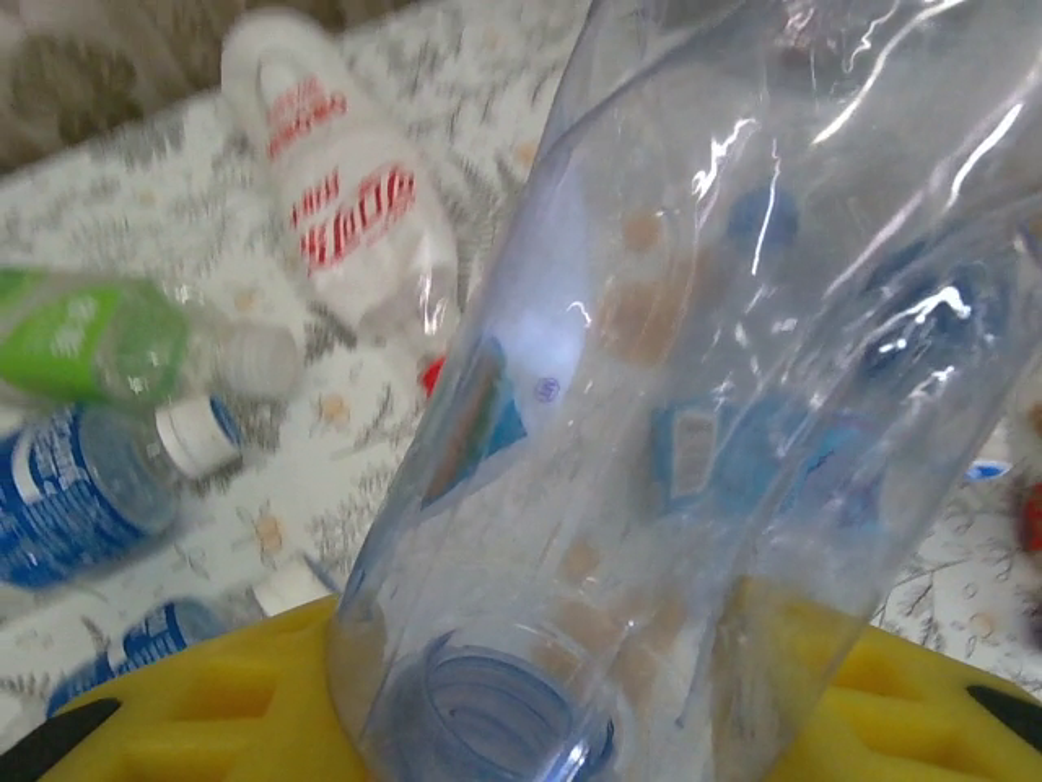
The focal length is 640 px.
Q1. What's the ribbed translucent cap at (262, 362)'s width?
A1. Just about 1.5 inches.

